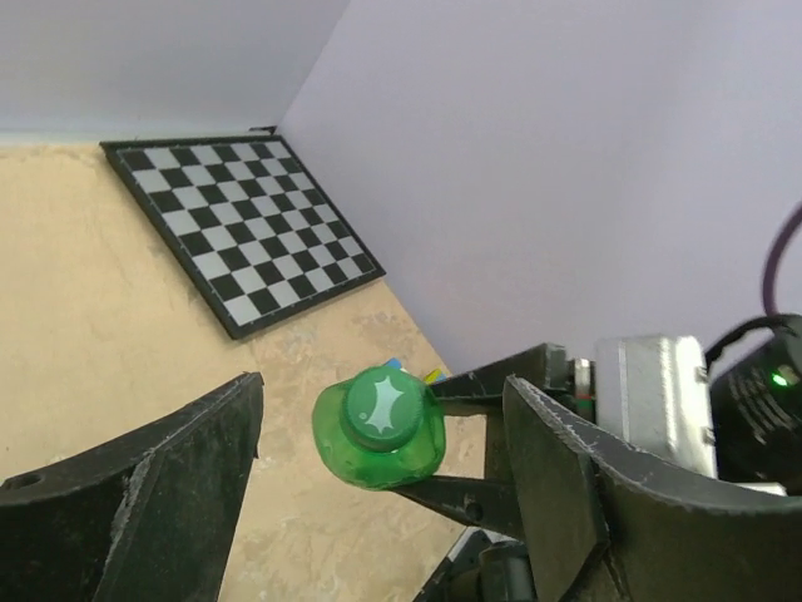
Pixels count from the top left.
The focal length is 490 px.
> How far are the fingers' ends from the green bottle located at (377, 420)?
roughly 3.0 cm
